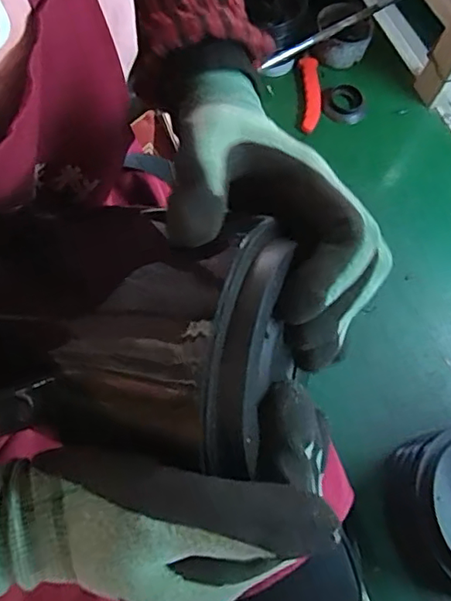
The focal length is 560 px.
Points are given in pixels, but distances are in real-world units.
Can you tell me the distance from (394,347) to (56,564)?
43.2 cm

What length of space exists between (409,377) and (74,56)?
1.499 ft

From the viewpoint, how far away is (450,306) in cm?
60.8

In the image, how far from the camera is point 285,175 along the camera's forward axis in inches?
10.42

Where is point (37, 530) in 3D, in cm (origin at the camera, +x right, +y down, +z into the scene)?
(-7.2, 8.4, 23.1)

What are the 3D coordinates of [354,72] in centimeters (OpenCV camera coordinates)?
(17.0, -30.4, 69.1)

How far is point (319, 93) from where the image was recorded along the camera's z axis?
2.223 feet

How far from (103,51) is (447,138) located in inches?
21.60

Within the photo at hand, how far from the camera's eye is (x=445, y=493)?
18.23 inches

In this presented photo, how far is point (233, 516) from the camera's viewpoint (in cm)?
22.0

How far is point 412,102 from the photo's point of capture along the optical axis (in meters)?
0.698

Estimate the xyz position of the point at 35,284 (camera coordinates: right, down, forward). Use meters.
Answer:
(-0.106, -0.012, 0.309)

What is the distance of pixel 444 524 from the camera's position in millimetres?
453

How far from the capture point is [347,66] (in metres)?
0.687

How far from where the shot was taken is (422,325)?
1.967ft
